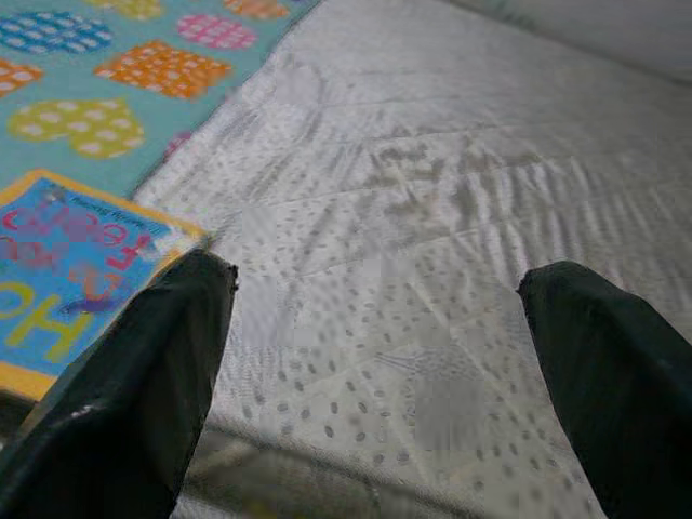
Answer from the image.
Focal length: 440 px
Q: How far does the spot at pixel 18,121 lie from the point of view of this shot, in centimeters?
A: 44.4 cm.
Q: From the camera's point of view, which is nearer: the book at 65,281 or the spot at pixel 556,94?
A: The book at 65,281.
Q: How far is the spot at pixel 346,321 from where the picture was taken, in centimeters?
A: 36.3 cm.
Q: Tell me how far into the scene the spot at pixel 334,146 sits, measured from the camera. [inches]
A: 21.8 in.
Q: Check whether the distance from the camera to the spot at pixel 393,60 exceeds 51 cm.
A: Yes.
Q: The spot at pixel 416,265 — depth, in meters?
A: 0.432 m.
